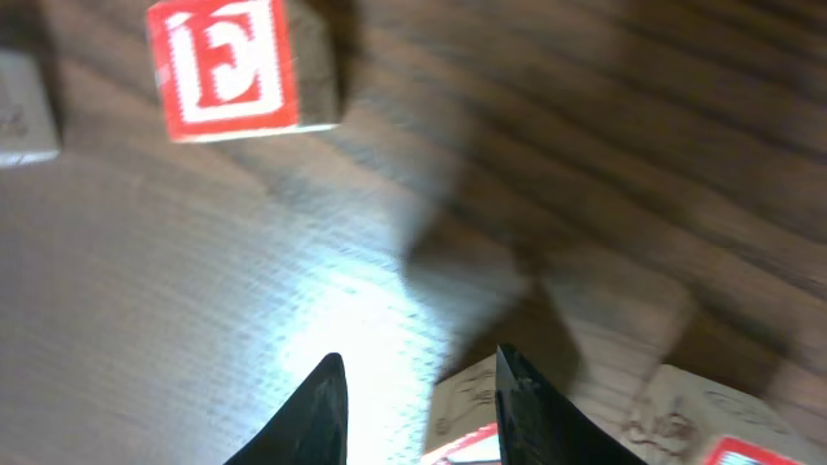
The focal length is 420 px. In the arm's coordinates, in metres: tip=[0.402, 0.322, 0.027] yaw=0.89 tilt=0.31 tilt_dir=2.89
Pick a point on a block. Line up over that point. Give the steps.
Block: pixel (30, 146)
Spot straight below the gripper: (424, 330)
Error right in the image ≈ -0.115 m
Error up in the image ≈ 0.055 m
Image right, in the arm's axes = (cos(yaw), sin(yaw)) = (cos(0.89), sin(0.89)) = (0.629, 0.777)
Image up, in the arm's axes = (-sin(yaw), cos(yaw)) = (-0.777, 0.629)
Move = error right * image right + error up * image up = -0.115 * (0.629, 0.777) + 0.055 * (-0.777, 0.629) = (-0.115, -0.055) m
Goal = tip + move = (0.402, 0.322) + (-0.115, -0.055) = (0.287, 0.267) m
Distance to move = sqrt((-0.115)^2 + (-0.055)^2) = 0.127 m
Lined up already (within 0.02 m)? 0.127 >= 0.02, so no
